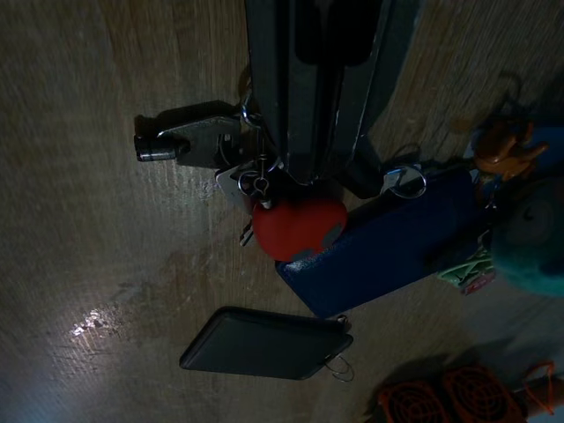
### How wide do my fingers need to spread to hold the red fob? Answer in a sentence.
I'd estimate 40 millimetres.

### At what distance from the camera does the red fob appear? Answer in a sentence.
The depth is 145 millimetres.

